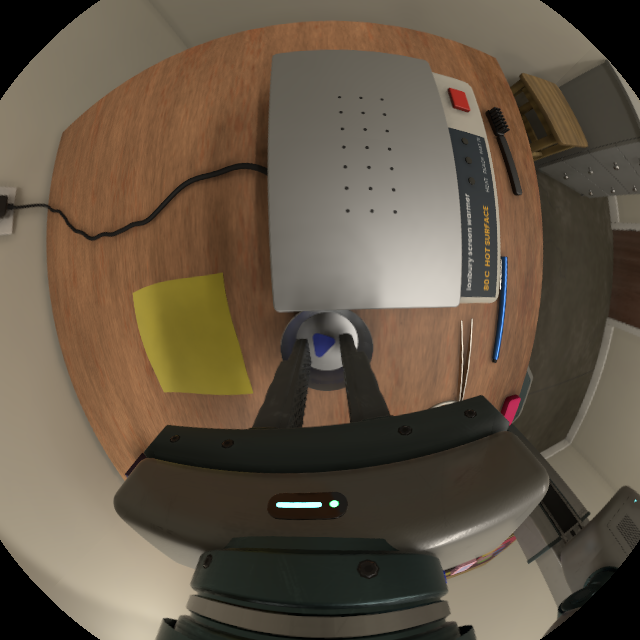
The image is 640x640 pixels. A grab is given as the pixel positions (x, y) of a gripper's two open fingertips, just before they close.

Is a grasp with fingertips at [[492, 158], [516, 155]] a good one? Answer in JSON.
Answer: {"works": true}

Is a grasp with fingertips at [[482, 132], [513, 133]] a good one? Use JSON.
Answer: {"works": true}

